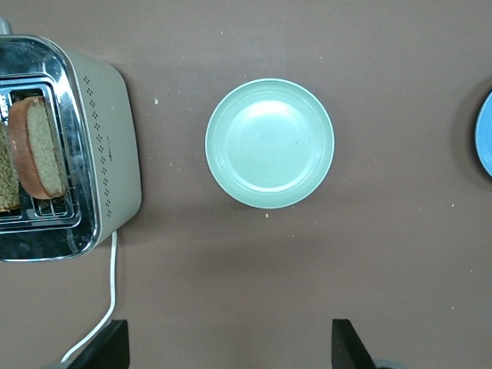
Input: For a 0.8 inches opening, is the slice at 35,150 narrow enough? Reply YES or NO.
Output: NO
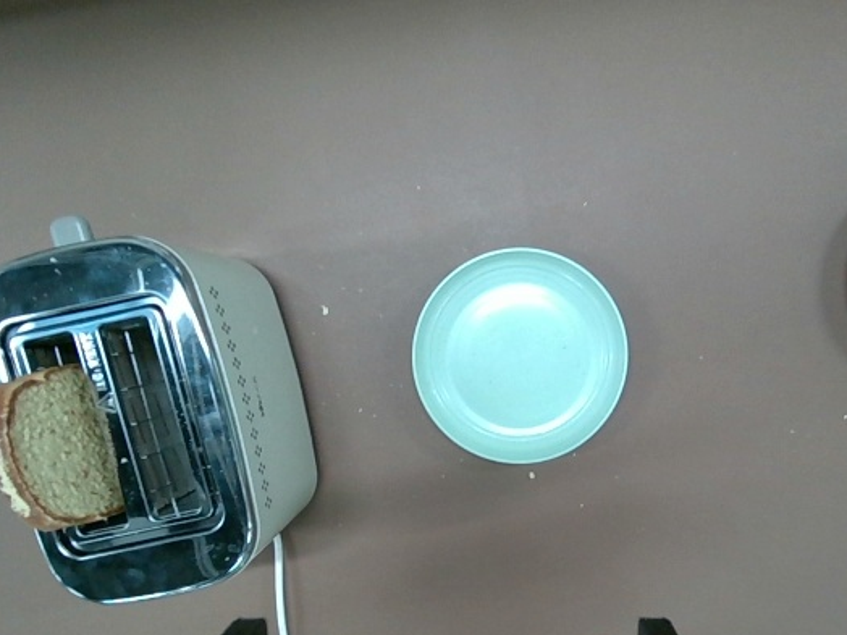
Input: For a 20 inches opening, is the plate at 519,356 narrow enough? Reply YES or NO.
Output: YES
